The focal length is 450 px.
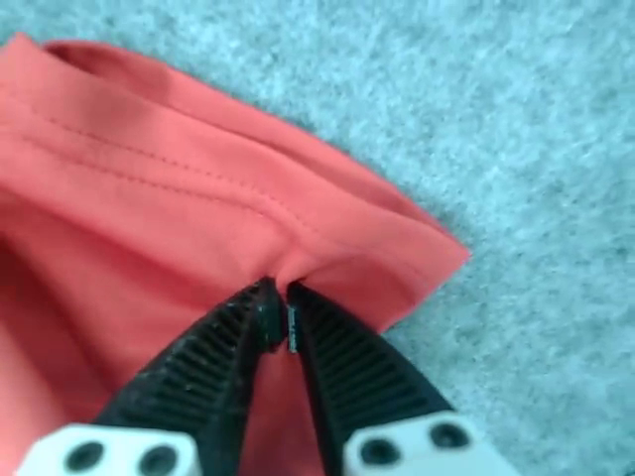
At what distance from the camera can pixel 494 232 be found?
0.112 m

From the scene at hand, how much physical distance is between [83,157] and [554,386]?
14.1 cm

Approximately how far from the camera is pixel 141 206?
0.109 metres

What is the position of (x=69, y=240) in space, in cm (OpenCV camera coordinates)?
(-6.2, 0.2, 11.5)

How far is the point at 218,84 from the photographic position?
0.100 meters

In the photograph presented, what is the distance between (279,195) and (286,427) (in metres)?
0.073

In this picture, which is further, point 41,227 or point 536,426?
point 536,426

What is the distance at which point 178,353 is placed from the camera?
9.3cm

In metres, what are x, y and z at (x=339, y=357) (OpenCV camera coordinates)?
(0.006, 0.026, 0.093)

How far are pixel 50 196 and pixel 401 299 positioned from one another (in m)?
0.090

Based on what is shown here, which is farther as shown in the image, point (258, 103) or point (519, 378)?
point (519, 378)

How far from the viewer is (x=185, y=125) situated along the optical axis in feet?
0.328

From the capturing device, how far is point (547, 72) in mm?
95

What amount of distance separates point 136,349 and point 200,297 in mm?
26

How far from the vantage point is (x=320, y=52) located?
9.5 cm

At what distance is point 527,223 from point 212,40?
0.276ft

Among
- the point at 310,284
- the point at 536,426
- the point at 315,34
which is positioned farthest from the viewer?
the point at 536,426

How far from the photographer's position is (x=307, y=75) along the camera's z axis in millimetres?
97

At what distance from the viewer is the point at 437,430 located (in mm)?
73

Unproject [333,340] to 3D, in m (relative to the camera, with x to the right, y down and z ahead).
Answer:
(0.005, 0.024, 0.098)

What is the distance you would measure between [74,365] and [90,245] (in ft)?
0.126

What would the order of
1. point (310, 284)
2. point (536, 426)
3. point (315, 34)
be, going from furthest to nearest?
point (536, 426) → point (310, 284) → point (315, 34)

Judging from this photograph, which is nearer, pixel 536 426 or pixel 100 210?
pixel 100 210
